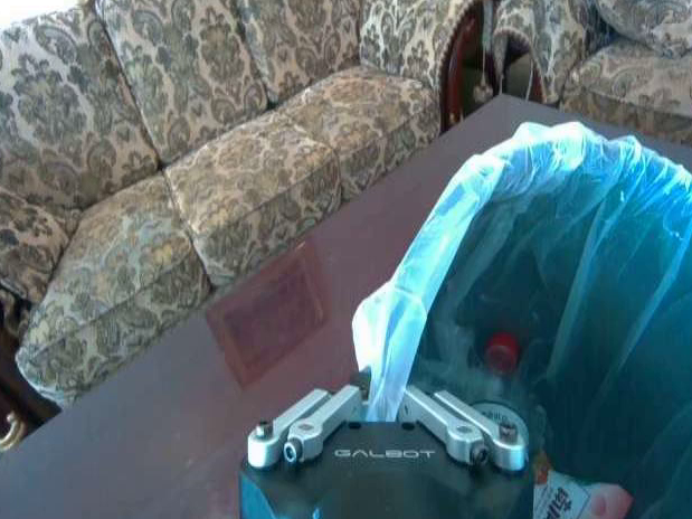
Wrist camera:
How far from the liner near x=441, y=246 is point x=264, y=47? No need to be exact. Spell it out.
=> Sixty-seven inches
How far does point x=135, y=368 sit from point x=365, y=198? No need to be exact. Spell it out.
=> Twenty-five inches
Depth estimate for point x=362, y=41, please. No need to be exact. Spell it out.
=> Seventy-four inches
